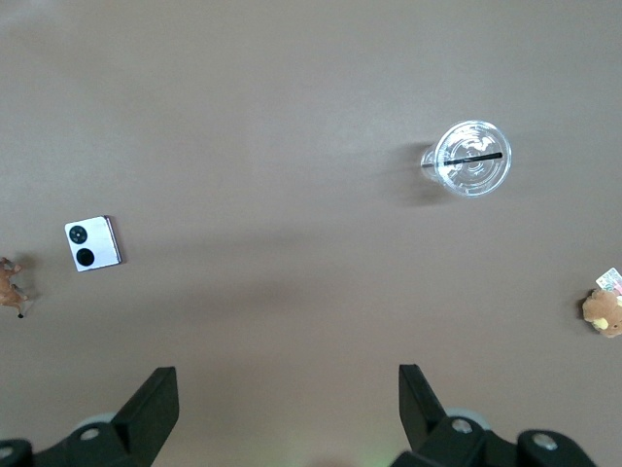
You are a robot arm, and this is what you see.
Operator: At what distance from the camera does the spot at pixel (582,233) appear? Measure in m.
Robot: Looks like 0.627 meters.
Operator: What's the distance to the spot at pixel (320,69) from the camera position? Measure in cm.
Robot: 60.0 centimeters.
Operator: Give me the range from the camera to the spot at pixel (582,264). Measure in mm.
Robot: Close to 635 millimeters.
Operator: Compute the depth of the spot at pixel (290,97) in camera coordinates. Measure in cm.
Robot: Roughly 60.9 centimeters.
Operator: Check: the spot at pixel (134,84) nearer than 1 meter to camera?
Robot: yes
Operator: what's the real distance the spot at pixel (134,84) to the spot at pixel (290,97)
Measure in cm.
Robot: Around 25.7 centimeters.
